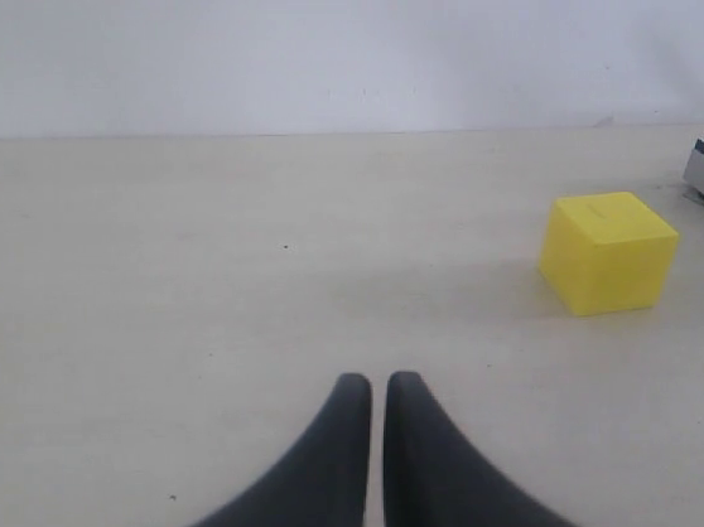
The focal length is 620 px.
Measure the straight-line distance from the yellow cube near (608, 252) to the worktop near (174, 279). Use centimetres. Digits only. 29.7
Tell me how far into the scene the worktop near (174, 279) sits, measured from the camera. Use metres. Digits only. 0.444
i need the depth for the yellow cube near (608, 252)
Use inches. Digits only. 15.6
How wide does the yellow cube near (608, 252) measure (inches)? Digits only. 3.6
